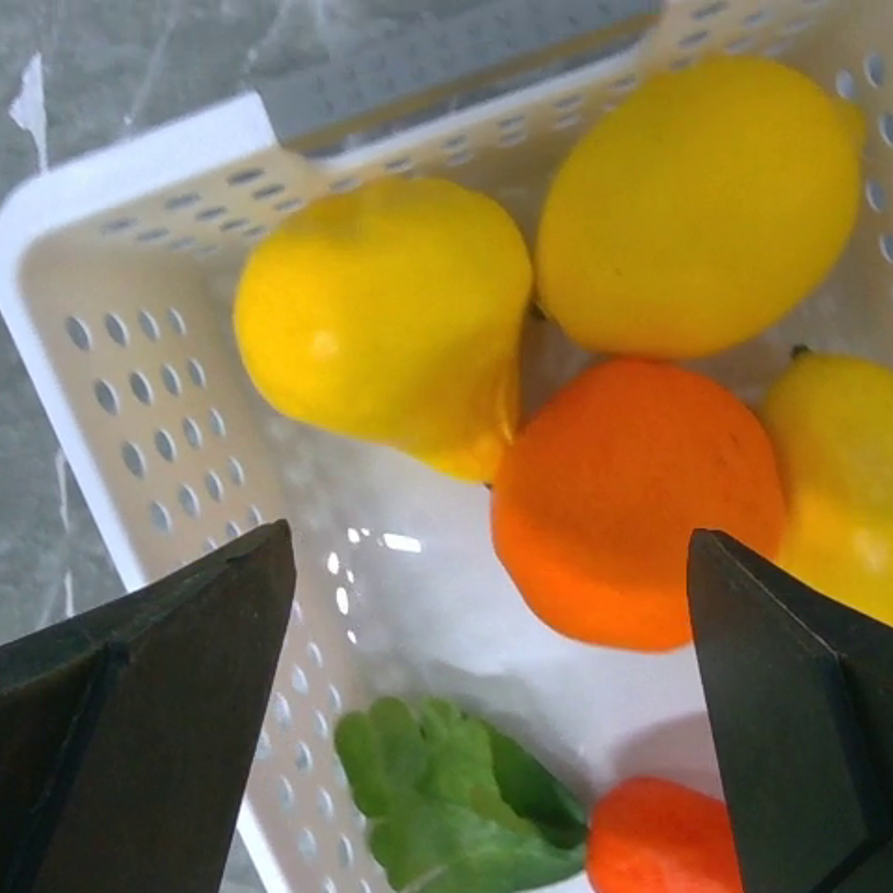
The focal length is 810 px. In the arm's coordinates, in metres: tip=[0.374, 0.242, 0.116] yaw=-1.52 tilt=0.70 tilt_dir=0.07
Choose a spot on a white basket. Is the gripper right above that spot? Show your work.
White basket: at (121, 240)
Where the gripper would land: (503, 483)
Error right in the picture ≈ -0.085 m
Error up in the picture ≈ 0.058 m
Picture right, in the arm's axes = (cos(yaw), sin(yaw)) = (cos(-1.52), sin(-1.52)) = (0.051, -0.999)
Picture up, in the arm's axes = (-sin(yaw), cos(yaw)) = (0.999, 0.051)
Move = error right × picture right + error up × picture up = -0.085 × (0.051, -0.999) + 0.058 × (0.999, 0.051) = (0.054, 0.088) m
Goal = tip + move = (0.374, 0.242) + (0.054, 0.088) = (0.428, 0.330) m
Length of the move = √(0.054² + 0.088²) = 0.103 m
Lined up (within 0.02 m)? 0.103 ≥ 0.02, so no
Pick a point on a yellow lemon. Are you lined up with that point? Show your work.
Yellow lemon: at (384, 283)
Where the gripper would land: (503, 483)
Error right in the picture ≈ -0.026 m
Error up in the picture ≈ 0.048 m
Picture right, in the arm's axes = (cos(yaw), sin(yaw)) = (cos(-1.52), sin(-1.52)) = (0.051, -0.999)
Picture up, in the arm's axes = (-sin(yaw), cos(yaw)) = (0.999, 0.051)
Move = error right × picture right + error up × picture up = -0.026 × (0.051, -0.999) + 0.048 × (0.999, 0.051) = (0.047, 0.028) m
Goal = tip + move = (0.374, 0.242) + (0.047, 0.028) = (0.421, 0.270) m
Length of the move = √(0.047² + 0.028²) = 0.055 m
Lined up (within 0.02 m)? 0.055 ≥ 0.02, so no
